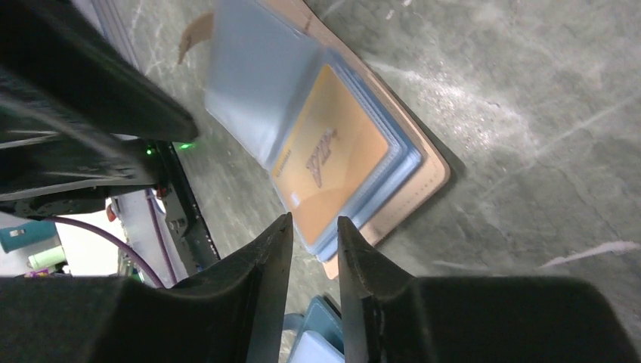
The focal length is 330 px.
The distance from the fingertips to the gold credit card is 4 centimeters.
